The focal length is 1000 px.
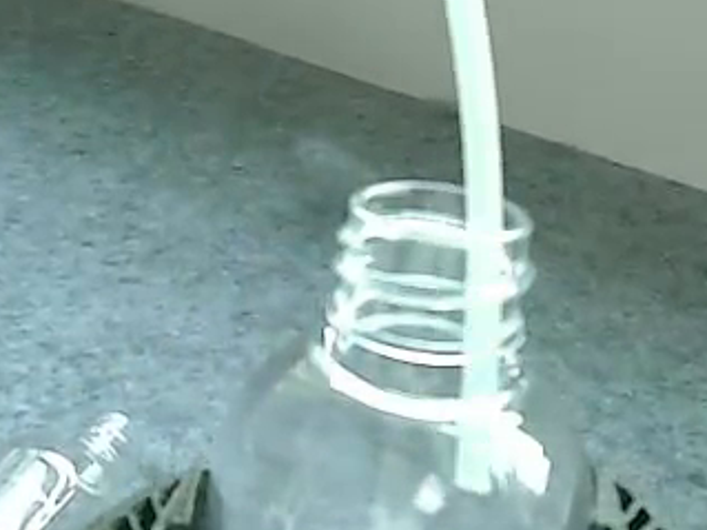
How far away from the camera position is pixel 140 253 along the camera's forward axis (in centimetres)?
37.0

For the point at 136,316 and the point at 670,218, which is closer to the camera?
the point at 136,316

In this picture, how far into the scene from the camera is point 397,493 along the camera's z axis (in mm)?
100

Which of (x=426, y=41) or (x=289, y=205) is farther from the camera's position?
(x=426, y=41)

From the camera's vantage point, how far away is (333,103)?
50.0 cm

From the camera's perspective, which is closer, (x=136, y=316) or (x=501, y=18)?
(x=136, y=316)

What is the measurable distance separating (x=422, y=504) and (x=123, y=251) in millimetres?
288

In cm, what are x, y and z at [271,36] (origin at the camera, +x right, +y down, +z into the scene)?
(-4.5, -12.5, 55.1)

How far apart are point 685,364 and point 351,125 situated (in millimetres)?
204

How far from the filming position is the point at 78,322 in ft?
1.086

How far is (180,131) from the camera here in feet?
1.506

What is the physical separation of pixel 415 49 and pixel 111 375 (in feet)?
0.866

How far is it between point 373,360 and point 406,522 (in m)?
0.017

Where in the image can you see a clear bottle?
(404,504)

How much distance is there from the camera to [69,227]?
38.1cm

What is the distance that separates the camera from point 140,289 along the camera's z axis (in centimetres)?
35.2

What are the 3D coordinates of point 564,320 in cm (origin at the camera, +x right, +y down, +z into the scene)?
(7.5, 2.0, 35.9)

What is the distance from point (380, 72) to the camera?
0.522 m
